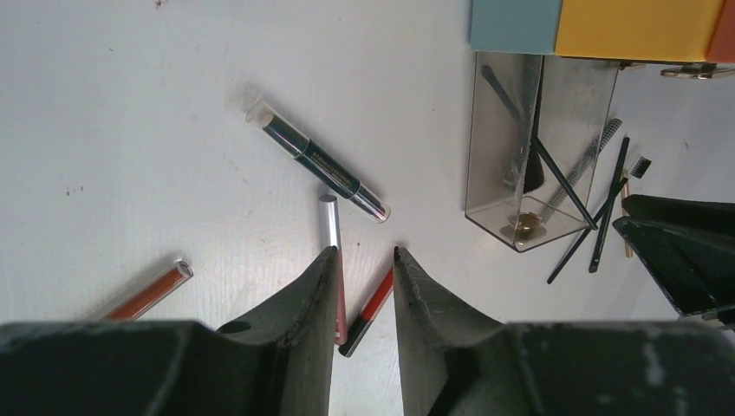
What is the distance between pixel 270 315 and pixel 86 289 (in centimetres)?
20.3

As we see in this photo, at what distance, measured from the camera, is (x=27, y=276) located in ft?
0.668

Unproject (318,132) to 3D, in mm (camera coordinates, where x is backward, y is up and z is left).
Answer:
(-246, 51, 34)

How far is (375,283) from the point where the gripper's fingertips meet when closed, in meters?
0.176

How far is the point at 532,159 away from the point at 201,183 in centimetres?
26.3

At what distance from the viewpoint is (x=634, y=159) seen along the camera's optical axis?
0.424 metres

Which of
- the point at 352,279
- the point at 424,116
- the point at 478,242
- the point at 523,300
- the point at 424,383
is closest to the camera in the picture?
the point at 424,383

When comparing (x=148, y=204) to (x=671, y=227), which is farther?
(x=671, y=227)

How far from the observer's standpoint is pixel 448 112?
28.6 cm

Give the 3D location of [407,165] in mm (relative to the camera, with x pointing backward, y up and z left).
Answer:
(-287, 34, -30)

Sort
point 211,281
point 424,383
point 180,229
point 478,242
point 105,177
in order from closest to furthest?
point 424,383 → point 105,177 → point 180,229 → point 211,281 → point 478,242

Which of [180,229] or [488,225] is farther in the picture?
[488,225]

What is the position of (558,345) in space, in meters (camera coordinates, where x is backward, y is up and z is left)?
(-0.033, -0.012, -0.017)

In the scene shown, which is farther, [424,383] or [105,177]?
[105,177]

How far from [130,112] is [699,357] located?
0.770 ft

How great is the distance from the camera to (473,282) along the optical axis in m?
0.378

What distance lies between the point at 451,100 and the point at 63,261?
271 mm

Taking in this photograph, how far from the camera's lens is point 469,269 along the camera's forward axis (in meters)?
0.368

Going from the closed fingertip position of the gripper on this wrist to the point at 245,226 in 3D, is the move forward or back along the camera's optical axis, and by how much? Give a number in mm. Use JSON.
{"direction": "forward", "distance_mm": 99}

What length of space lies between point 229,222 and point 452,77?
0.622 feet

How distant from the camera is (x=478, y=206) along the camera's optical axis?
31.5cm

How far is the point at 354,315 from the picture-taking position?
0.323m

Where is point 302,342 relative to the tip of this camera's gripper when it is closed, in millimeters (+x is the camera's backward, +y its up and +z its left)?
(83, -6, 10)

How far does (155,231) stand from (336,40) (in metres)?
0.161

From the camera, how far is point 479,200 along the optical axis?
310mm

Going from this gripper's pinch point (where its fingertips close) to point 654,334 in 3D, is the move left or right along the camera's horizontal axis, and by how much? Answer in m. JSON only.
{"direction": "right", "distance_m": 0.028}

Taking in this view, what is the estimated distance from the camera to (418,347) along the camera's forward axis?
7.0 centimetres
